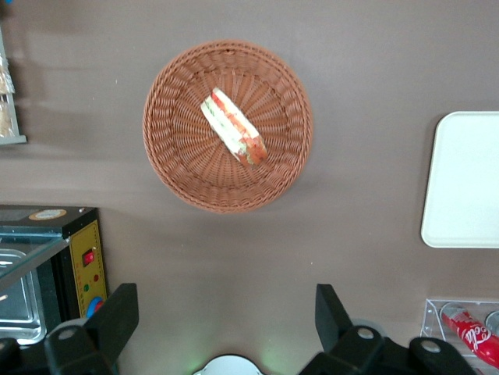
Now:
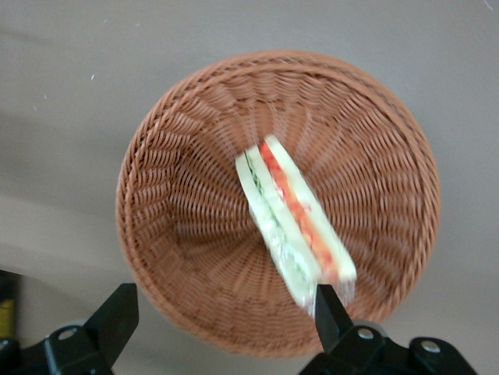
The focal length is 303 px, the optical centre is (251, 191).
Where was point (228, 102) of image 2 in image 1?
[189, 76]
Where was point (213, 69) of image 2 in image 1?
[176, 59]
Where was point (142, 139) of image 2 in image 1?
[149, 104]
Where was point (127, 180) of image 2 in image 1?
[147, 127]
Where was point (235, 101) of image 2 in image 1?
[193, 75]
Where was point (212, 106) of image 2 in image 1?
[181, 80]
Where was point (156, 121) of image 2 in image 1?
[154, 93]
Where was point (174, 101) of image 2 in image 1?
[161, 80]
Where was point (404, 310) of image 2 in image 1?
[321, 175]
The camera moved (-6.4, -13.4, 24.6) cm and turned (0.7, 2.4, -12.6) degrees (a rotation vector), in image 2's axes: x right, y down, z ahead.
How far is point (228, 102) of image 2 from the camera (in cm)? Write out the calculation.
In image 1: (189, 76)
Lens distortion: small
Corrected for the turn = (189, 76) rotated by (-0.7, -2.4, 12.6) degrees = (202, 67)
Parallax in y = 67 - 102 = -35 px
Pixels from centre = 67 - 191 = -124 px
Depth = (focal length * move down - pixels from centre * move ahead) / parallax = (303 * (-13.4) - (-124) * 24.6) / (-35) = (-4060.2 - (-3050.4)) / (-35) = -1009.8 / (-35) = 28.9 cm
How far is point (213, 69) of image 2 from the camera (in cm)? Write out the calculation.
In image 1: (176, 59)
Lens distortion: small
Corrected for the turn = (176, 59) rotated by (-0.7, -2.4, 12.6) degrees = (193, 48)
Parallax in y = 48 - 69 = -21 px
Pixels from centre = 48 - 191 = -143 px
Depth = (focal length * move down - pixels from centre * move ahead) / parallax = (303 * (-13.4) - (-143) * 24.6) / (-21) = (-4060.2 - (-3517.8)) / (-21) = -542.4 / (-21) = 25.8 cm
